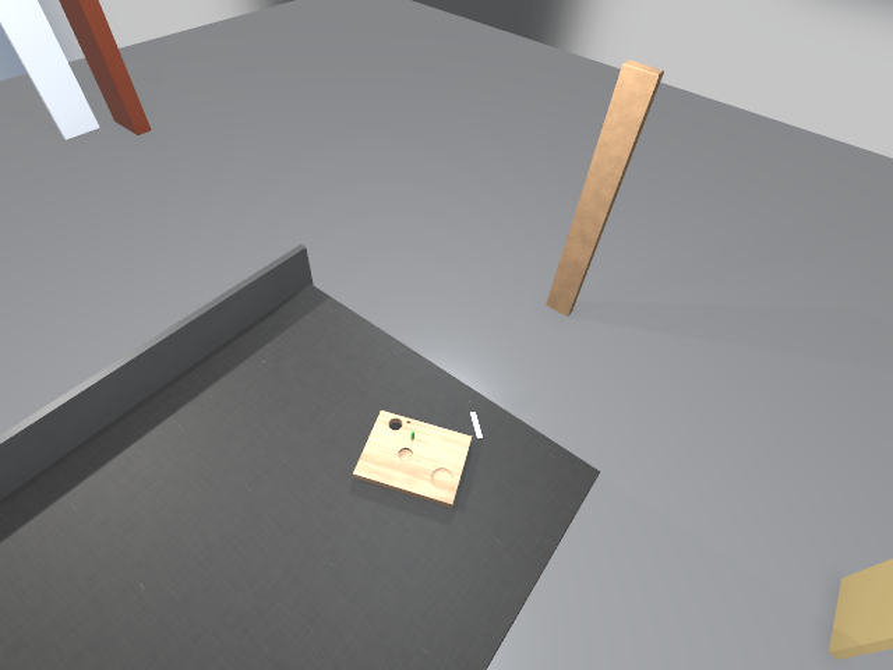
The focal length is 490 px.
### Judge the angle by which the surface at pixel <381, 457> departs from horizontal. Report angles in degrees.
0°.

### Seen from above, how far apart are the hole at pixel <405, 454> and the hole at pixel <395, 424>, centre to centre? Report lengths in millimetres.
78 mm.

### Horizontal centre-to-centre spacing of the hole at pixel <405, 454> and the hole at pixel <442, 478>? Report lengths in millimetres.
96 mm.

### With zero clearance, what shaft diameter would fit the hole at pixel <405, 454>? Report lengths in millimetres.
33 mm.

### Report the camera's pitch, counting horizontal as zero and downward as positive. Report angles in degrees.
50°.

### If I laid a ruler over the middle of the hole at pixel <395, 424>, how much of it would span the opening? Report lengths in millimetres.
32 mm.

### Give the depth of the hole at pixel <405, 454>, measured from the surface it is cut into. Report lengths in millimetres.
9 mm.

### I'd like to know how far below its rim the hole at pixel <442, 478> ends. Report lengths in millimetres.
4 mm.

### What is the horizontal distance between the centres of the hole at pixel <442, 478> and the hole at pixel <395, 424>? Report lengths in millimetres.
166 mm.

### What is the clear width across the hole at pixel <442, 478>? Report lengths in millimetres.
48 mm.

